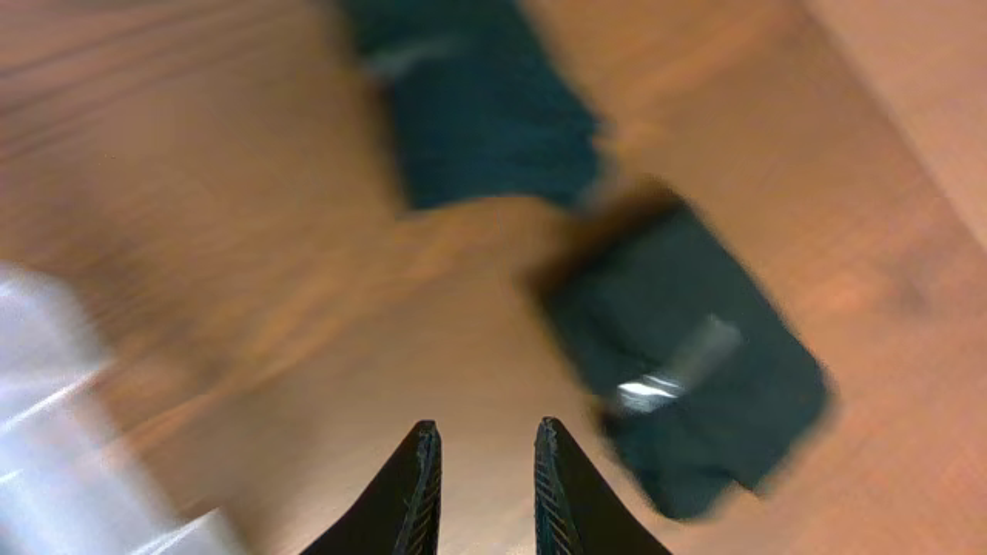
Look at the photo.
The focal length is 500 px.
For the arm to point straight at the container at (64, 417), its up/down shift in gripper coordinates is 5 in down.
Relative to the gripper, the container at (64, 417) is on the left.
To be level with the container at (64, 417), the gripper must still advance 6 in.
